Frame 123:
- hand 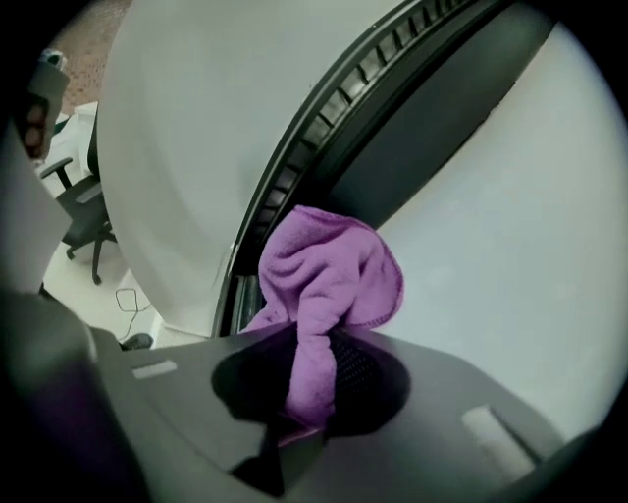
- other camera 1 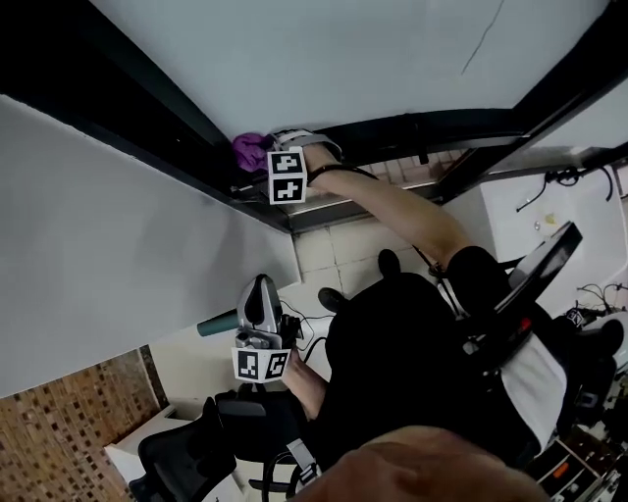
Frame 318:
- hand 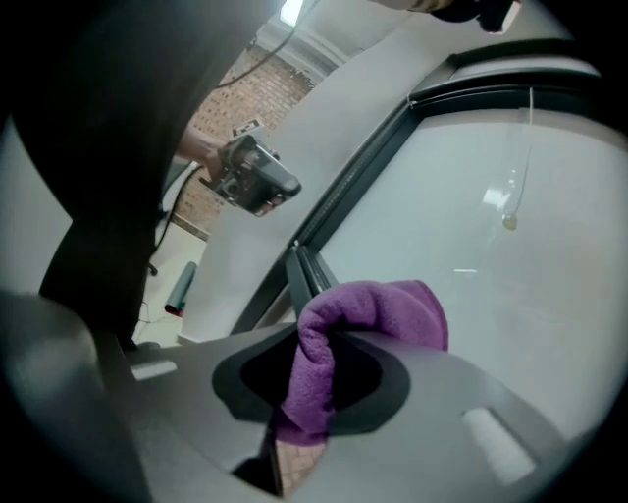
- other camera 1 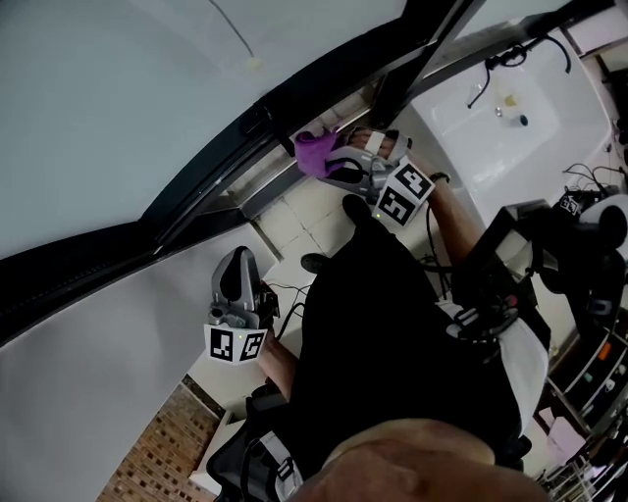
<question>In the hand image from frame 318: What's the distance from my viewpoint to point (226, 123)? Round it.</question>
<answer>Approximately 48 inches.</answer>
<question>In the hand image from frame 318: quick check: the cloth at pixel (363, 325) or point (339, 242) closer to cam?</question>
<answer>The cloth at pixel (363, 325), it seems.</answer>
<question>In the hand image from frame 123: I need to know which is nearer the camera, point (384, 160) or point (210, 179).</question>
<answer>Point (384, 160).</answer>
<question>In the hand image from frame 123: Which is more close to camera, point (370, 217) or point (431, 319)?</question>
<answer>It's point (431, 319).</answer>
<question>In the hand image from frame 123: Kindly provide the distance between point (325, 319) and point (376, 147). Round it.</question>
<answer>They're about 4 inches apart.</answer>
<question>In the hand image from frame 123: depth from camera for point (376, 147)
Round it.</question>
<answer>Approximately 3 inches.</answer>
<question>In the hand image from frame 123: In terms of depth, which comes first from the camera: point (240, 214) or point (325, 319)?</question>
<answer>Point (325, 319) sits closer.</answer>
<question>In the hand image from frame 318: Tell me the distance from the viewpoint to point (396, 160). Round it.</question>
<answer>About 17 inches.</answer>
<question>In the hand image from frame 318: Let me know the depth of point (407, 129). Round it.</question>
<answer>Approximately 16 inches.</answer>
